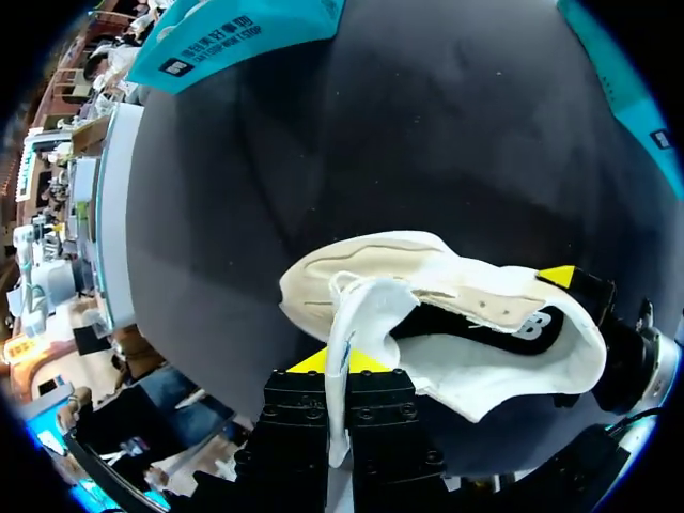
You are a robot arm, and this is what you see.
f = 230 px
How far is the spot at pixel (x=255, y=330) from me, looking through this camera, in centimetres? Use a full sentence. The distance from the camera to the spot at pixel (x=255, y=330) is 28.7 centimeters.
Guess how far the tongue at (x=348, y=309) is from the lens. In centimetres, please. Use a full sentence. The tongue at (x=348, y=309) appears at a camera distance of 11.0 centimeters.
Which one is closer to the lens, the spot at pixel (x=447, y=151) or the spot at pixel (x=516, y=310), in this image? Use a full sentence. Checking the spot at pixel (x=447, y=151) against the spot at pixel (x=516, y=310), the one with less depth is the spot at pixel (x=516, y=310).
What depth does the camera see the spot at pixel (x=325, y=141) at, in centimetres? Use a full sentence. The spot at pixel (x=325, y=141) has a depth from the camera of 21.2 centimeters.
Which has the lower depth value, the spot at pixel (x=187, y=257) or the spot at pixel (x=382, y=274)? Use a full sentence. Between the spot at pixel (x=187, y=257) and the spot at pixel (x=382, y=274), the one more in the foreground is the spot at pixel (x=382, y=274).
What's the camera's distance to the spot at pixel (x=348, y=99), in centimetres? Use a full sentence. The camera is separated from the spot at pixel (x=348, y=99) by 19.5 centimeters.
